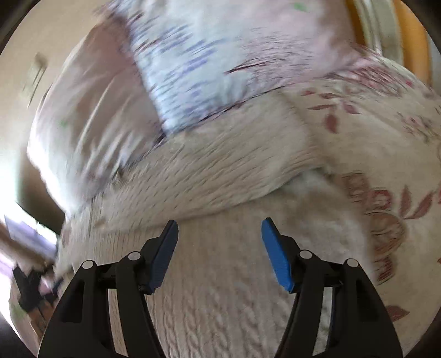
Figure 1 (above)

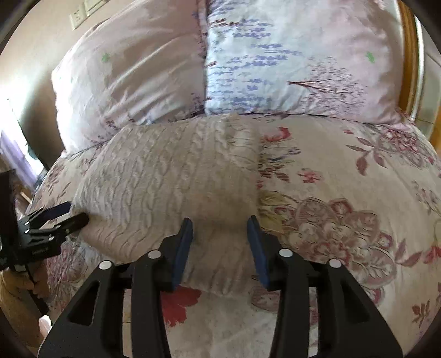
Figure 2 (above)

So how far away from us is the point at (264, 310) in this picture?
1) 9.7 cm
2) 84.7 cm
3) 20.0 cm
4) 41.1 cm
1
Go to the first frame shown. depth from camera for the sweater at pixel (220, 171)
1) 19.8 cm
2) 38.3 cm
1
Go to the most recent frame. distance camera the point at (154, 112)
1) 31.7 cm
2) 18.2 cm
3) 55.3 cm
1
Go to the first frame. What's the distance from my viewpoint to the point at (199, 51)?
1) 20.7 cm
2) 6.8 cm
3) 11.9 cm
1
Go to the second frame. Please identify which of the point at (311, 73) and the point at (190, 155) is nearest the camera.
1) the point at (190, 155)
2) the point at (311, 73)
1
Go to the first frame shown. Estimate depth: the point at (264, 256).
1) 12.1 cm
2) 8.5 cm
1
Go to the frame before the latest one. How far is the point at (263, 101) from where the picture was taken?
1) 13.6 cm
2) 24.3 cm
2
